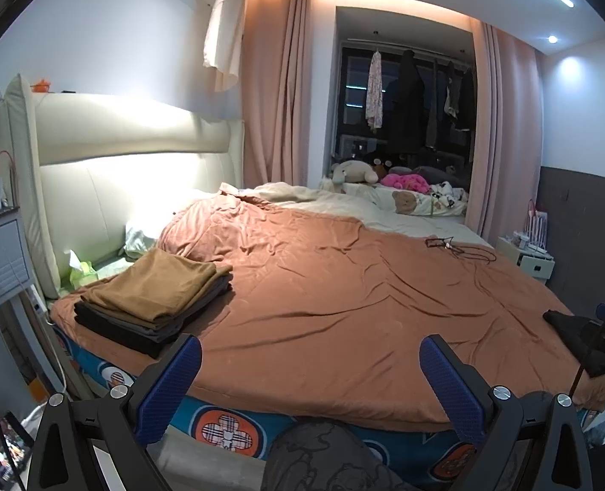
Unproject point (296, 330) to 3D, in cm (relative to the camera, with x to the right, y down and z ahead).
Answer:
(-1.4, 18.6, 55.1)

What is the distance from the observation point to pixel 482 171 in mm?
1576

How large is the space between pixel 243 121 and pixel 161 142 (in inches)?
37.49

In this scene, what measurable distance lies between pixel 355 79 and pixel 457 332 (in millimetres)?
2728

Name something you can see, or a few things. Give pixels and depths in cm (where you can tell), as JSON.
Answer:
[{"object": "black garment", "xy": [571, 334]}, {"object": "orange duvet", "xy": [349, 296], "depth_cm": 72.5}]

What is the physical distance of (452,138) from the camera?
2.294 metres

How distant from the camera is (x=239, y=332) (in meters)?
0.524

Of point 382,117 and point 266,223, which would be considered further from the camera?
point 382,117

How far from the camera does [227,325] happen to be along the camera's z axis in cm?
54.1

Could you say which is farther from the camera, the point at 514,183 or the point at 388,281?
the point at 514,183

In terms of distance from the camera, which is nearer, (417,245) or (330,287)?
(330,287)

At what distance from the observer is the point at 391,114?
2060 millimetres

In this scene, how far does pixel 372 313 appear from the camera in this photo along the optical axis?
2.105 feet

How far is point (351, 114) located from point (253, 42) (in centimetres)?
132.3

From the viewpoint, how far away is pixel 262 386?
39.0 cm

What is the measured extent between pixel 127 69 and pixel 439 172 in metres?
2.308

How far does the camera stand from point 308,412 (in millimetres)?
369

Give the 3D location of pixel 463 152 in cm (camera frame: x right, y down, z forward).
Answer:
(172.9, -103.3, 232.5)
